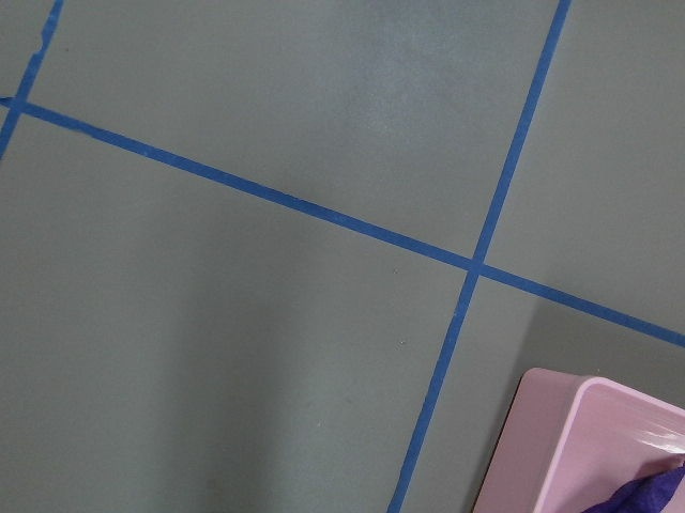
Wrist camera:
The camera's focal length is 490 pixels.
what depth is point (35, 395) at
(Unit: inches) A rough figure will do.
15 in
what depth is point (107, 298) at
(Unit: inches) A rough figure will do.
16 in
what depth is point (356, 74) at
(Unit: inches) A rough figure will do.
16 in
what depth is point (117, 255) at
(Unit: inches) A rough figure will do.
16 in
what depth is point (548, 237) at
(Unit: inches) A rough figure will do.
16 in
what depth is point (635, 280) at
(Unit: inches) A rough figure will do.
16 in
